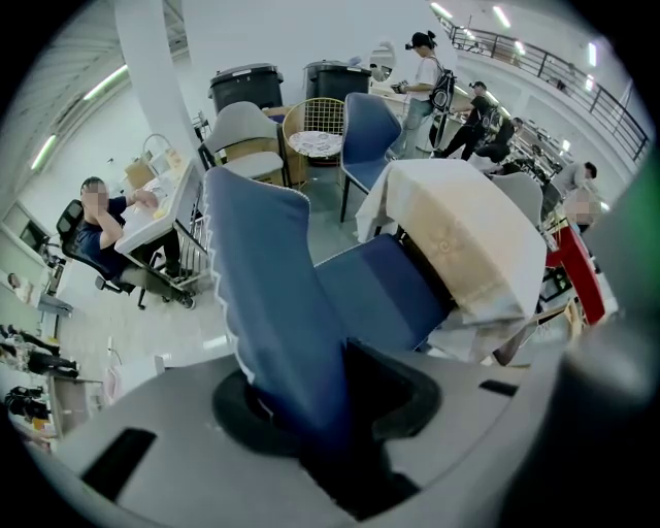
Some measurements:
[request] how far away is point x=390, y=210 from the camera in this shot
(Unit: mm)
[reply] 562 mm
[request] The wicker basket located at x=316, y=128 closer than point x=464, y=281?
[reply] no
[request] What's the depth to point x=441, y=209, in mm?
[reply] 357 mm
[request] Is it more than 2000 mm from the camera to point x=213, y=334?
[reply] no
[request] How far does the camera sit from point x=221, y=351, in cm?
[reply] 94.3 cm
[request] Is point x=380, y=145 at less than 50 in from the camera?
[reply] yes
